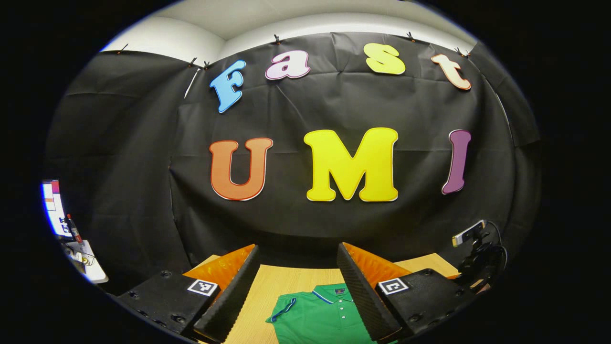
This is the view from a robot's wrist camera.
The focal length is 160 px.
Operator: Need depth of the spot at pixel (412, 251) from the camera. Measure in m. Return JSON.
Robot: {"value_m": 0.484}
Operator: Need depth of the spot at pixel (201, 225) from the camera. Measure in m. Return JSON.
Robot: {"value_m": 0.590}
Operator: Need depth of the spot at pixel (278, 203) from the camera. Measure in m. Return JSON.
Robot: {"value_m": 0.559}
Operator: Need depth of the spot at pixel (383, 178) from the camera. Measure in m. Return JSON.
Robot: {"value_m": 0.489}
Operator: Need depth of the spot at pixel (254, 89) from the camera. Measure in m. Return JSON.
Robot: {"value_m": 0.564}
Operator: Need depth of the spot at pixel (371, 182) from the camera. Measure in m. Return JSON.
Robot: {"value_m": 0.497}
